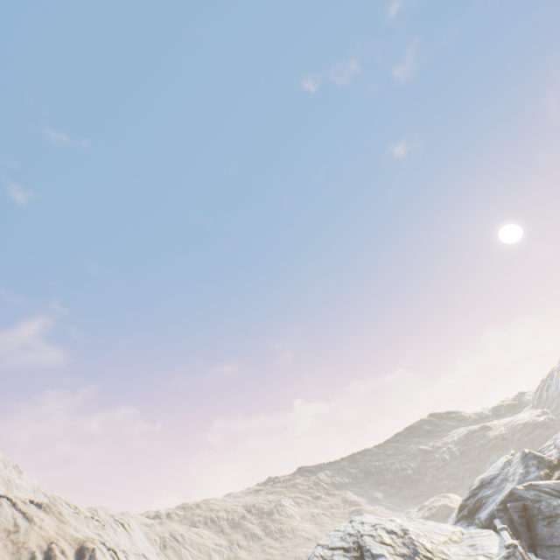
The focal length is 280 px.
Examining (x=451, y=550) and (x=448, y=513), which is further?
(x=448, y=513)

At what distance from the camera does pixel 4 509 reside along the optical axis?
36.8 meters

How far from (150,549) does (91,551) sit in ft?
130

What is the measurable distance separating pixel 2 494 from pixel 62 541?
1523cm

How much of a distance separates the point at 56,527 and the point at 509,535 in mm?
51336

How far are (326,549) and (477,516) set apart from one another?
17477 mm

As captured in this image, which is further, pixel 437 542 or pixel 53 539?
pixel 53 539

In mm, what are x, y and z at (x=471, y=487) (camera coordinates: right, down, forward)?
(23450, 25490, 34344)

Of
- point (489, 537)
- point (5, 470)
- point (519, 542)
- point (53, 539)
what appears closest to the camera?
point (519, 542)

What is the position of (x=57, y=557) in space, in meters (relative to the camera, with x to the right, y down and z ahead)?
(-24.70, 30.82, 31.06)

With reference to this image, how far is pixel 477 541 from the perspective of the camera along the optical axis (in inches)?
904

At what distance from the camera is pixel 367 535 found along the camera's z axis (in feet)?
79.6

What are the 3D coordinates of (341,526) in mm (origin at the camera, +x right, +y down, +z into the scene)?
(6169, 24631, 28000)

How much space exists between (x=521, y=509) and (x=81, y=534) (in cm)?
5094

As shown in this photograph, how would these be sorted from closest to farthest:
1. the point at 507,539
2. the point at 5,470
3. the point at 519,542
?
the point at 507,539
the point at 519,542
the point at 5,470

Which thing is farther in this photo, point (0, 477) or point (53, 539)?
point (0, 477)

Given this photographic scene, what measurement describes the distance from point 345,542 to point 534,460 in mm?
22140

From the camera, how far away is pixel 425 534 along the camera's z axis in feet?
82.3

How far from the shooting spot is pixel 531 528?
2289cm

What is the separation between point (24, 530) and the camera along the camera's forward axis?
34.8m

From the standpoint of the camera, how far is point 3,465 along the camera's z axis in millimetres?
52906

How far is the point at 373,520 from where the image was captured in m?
28.4

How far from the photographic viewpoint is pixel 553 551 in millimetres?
21203
